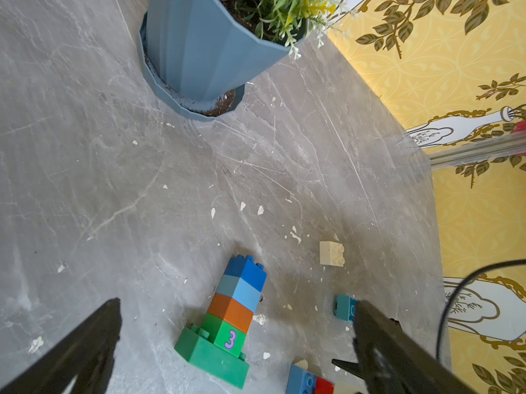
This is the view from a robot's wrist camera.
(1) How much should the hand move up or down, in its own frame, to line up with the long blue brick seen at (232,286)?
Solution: Down: 10.5 cm
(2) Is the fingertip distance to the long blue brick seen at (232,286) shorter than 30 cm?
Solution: Yep
